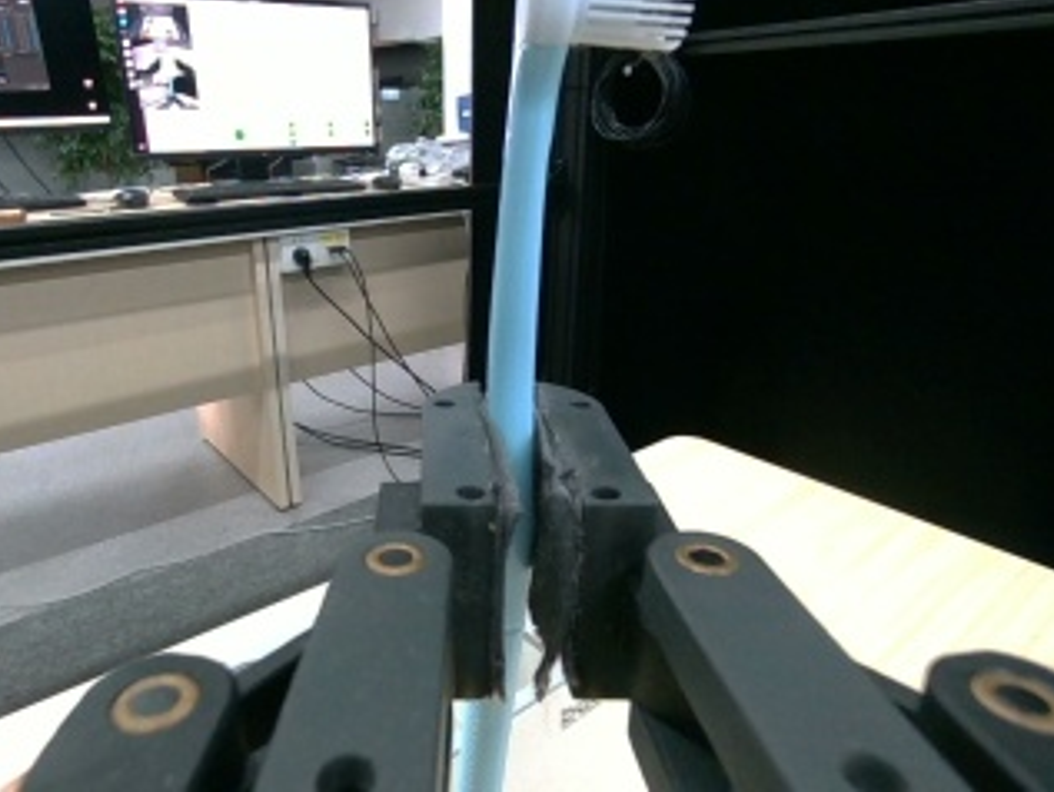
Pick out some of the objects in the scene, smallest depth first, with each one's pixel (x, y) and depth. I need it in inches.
1. coiled black cable: [616, 88], 50.0 in
2. white power strip: [324, 247], 63.7 in
3. green plant: [430, 84], 187.6 in

